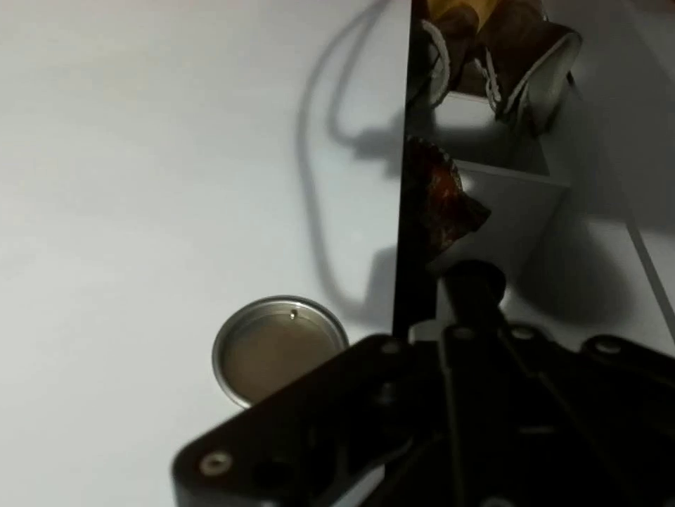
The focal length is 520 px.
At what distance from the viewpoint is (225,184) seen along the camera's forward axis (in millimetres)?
317

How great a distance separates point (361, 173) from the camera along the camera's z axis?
340 mm

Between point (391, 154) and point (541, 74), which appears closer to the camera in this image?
point (391, 154)

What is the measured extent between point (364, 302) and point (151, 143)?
0.176 metres

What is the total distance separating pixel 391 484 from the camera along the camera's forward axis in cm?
8.4

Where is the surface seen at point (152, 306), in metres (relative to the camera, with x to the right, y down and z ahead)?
(-0.088, 0.025, 0.252)

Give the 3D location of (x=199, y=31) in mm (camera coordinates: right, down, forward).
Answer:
(-117, -189, 447)

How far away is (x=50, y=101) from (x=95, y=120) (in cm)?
3.7

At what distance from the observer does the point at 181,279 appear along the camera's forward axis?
0.264m

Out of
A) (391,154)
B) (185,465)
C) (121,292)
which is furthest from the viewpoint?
(391,154)

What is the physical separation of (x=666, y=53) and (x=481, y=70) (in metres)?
0.492

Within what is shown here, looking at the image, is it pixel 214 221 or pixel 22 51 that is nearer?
pixel 214 221

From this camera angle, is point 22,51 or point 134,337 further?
point 22,51

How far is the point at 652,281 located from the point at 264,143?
1.312ft

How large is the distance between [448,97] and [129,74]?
28.12 inches

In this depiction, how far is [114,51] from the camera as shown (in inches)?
16.03

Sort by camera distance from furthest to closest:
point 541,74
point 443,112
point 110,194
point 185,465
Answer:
point 443,112 → point 541,74 → point 110,194 → point 185,465

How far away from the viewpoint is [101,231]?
0.280 meters

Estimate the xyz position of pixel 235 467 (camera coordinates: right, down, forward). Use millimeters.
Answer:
(-17, 35, 85)

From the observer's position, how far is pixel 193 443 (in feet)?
0.301

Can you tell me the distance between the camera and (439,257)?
0.908 meters

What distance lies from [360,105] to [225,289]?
201 millimetres

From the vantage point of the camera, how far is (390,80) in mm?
431
